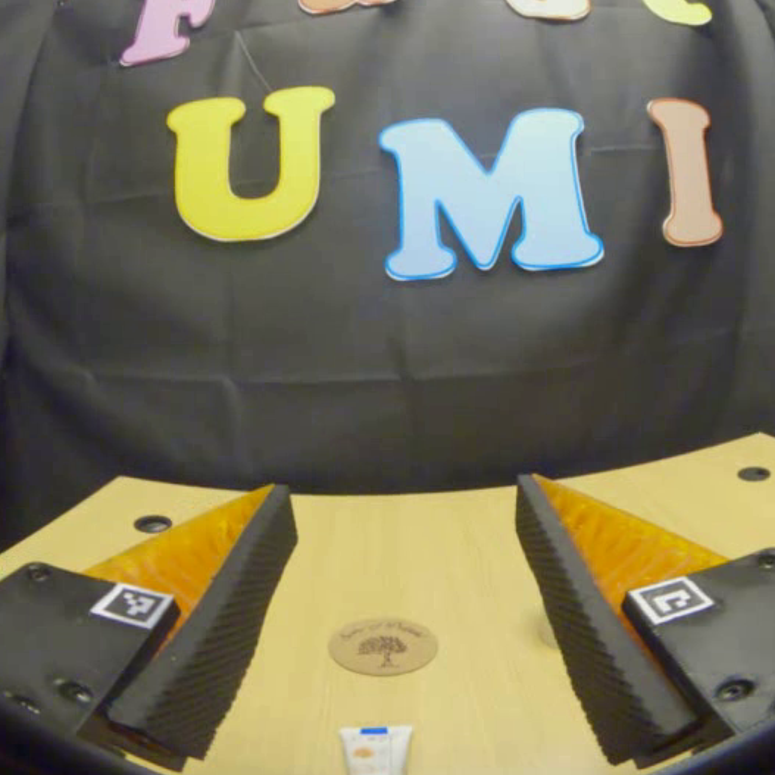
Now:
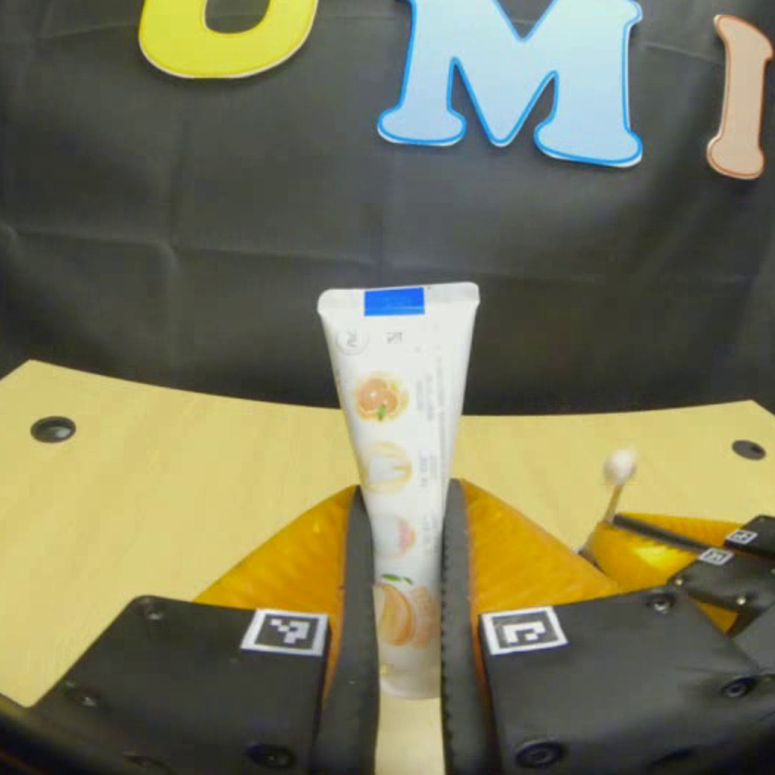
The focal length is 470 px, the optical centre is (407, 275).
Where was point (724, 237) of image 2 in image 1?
[699, 297]
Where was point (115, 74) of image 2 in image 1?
[160, 236]
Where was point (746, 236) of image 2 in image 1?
[720, 291]
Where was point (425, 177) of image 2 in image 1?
[431, 304]
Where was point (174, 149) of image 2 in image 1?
[223, 300]
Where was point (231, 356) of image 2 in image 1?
[294, 465]
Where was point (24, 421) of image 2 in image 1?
[125, 520]
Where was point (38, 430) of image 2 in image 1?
[140, 525]
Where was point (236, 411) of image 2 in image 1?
[305, 506]
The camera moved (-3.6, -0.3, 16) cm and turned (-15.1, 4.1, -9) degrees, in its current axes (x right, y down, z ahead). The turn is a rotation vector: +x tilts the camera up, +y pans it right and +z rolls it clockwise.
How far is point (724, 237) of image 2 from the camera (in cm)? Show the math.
Match in image 1: (699, 297)
Lens distortion: too large to triangulate
Depth by eye ≈ 72.9 cm
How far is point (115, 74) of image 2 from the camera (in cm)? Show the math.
Match in image 1: (160, 236)
Lens distortion: too large to triangulate
Depth by eye ≈ 59.4 cm
